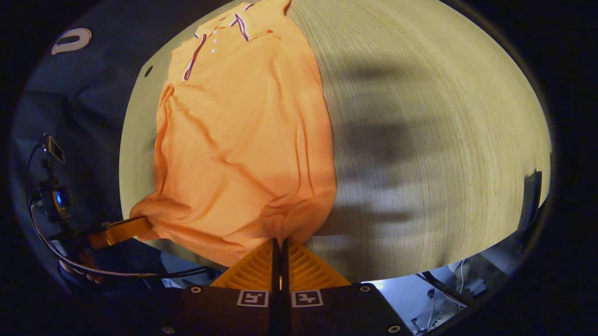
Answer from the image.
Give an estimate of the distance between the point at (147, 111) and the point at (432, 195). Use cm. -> I get 56.5cm.
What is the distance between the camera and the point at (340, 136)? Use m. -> Depth: 0.168m.
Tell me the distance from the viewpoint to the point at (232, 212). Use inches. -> About 7.4in.
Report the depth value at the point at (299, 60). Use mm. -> I'd say 186mm.
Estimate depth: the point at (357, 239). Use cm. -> Roughly 15.2cm from the viewpoint.
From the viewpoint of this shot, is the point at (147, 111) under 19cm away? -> No
